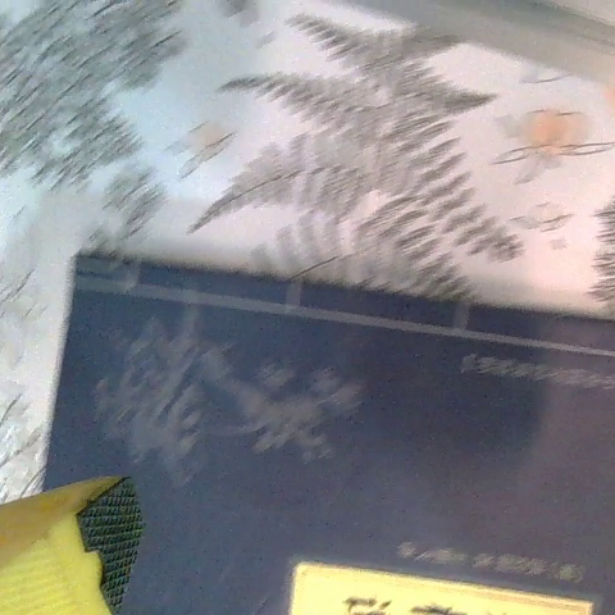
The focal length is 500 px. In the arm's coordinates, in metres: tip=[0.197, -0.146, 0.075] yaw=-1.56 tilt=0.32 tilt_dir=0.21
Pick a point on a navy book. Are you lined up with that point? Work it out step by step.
Navy book: at (350, 436)
Going straight down, the gripper lands at: (394, 403)
Offset right in the picture ≈ -0.013 m
Offset up in the picture ≈ -0.010 m
Picture right, in the arm's axes = (cos(yaw), sin(yaw)) = (cos(-1.56), sin(-1.56)) = (0.011, -1.000)
Picture up, in the arm's axes = (-sin(yaw), cos(yaw)) = (1.000, 0.011)
Move = offset right × picture right + offset up × picture up = -0.013 × (0.011, -1.000) + (-0.010) × (1.000, 0.011) = (-0.010, 0.013) m
Target = tip + move = (0.197, -0.146) + (-0.010, 0.013) = (0.187, -0.133) m
Length of the move = √((-0.010)² + 0.013²) = 0.016 m
Lined up (within 0.02 m)? 0.016 < 0.02, so yes
